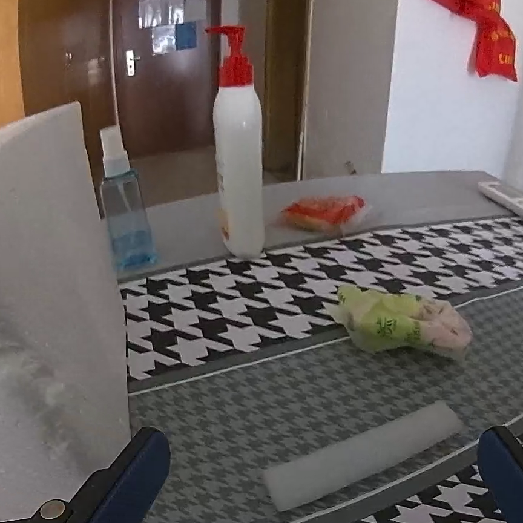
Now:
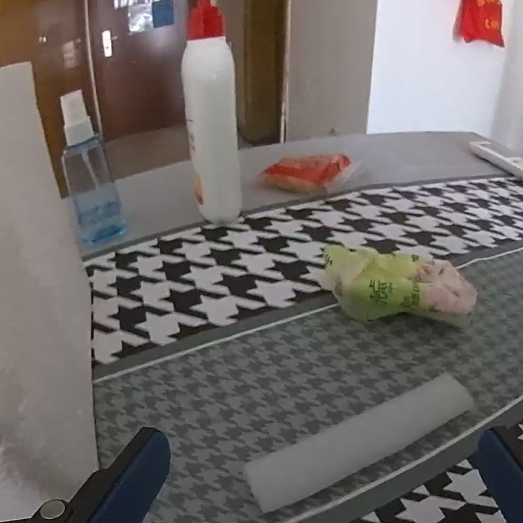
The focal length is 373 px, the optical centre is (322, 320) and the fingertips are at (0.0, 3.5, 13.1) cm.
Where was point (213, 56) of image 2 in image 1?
[243, 104]
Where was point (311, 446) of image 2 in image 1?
[320, 458]
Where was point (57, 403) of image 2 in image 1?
[103, 412]
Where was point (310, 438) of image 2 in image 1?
[320, 451]
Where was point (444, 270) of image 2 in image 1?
[443, 310]
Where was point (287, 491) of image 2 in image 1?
[299, 494]
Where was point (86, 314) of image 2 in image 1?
[121, 334]
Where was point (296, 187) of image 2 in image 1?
[314, 226]
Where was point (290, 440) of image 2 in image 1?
[303, 452]
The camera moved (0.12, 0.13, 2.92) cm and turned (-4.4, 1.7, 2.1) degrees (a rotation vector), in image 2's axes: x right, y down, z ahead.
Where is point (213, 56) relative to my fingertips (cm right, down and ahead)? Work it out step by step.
Match in image 1: (243, 104)
Lens distortion: too large to triangulate
Depth ~ 19.9 cm
Right of the camera ~ -7.4 cm
Down from the camera ~ -17.9 cm
From the fingertips = (right, down, depth) - fingertips = (-7.4, -17.9, 19.9) - (0.0, 3.5, 13.1) = (-7.4, -21.4, 6.8) cm
Between the fingers? no
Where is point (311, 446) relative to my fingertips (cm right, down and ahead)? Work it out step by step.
Match in image 1: (320, 458)
Lens distortion: too large to triangulate
Depth ~ 15.0 cm
Right of the camera ~ -0.5 cm
Down from the camera ~ 5.3 cm
From the fingertips = (right, down, depth) - fingertips = (-0.5, 5.3, 15.0) - (0.0, 3.5, 13.1) = (-0.5, 1.8, 1.9) cm
Between the fingers? no
